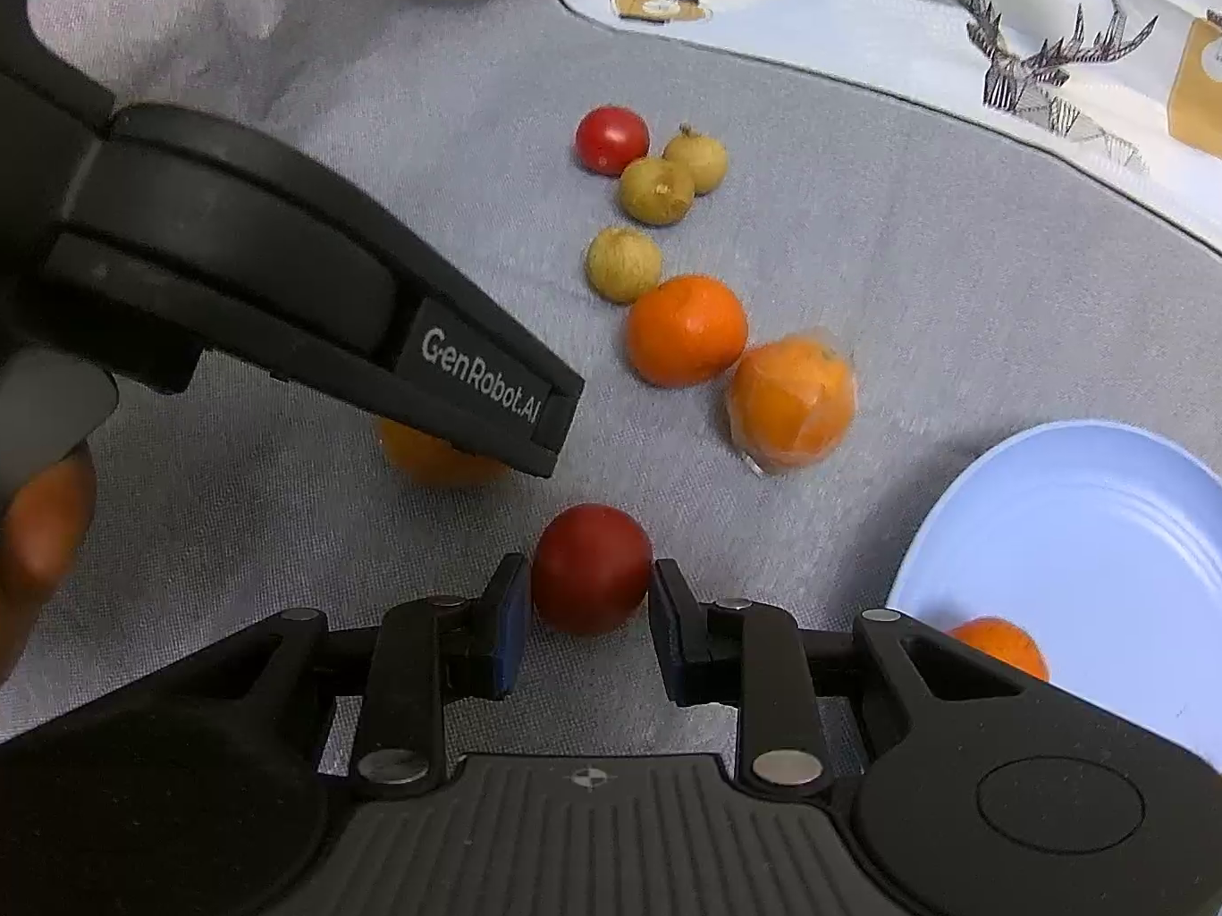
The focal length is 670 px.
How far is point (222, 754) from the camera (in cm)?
5.3
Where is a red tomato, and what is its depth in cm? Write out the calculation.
Pixel: (592, 568)
Opposite edges: (581, 636), (600, 504)
Apparent span = sqrt((600 - 581)^2 + (636 - 504)^2) = 133 px
True span: about 2.9 cm
Depth = focal length * true span / apparent span = 670 * 2.9 / 133 = 14.6 cm
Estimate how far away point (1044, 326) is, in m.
0.23
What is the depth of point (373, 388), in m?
0.07
